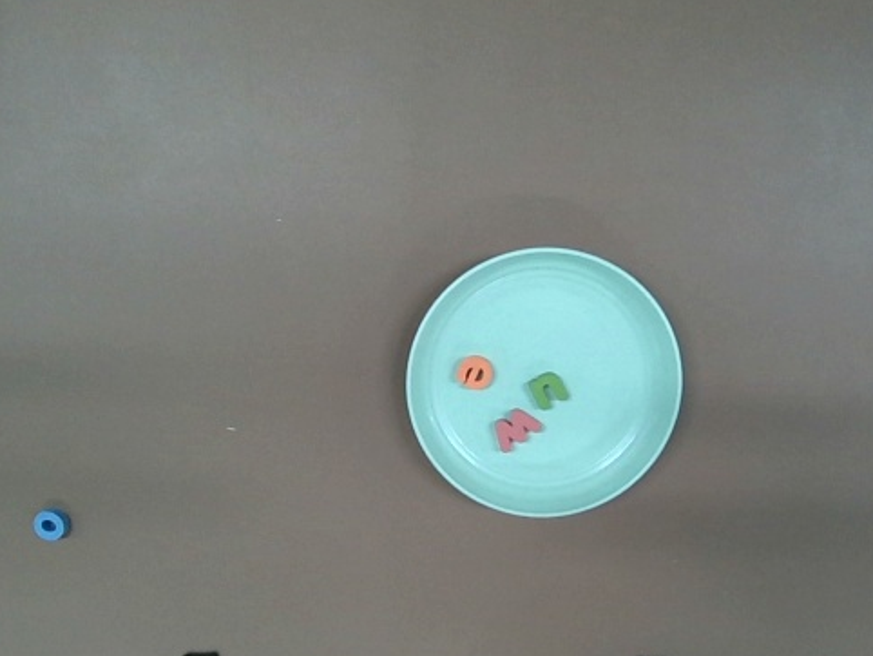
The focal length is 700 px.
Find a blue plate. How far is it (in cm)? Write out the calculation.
Position in the image: (567, 314)
Opposite edges: (406, 382), (681, 382)
Size in pixels = 681 - 406 = 275 px
Real size ~ 19.8 cm
Distance from the camera = focal length * real size / size in pixels = 700 * 19.8 / 275 = 50.4 cm
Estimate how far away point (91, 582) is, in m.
0.581
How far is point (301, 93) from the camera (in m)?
0.483
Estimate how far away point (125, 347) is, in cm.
53.0
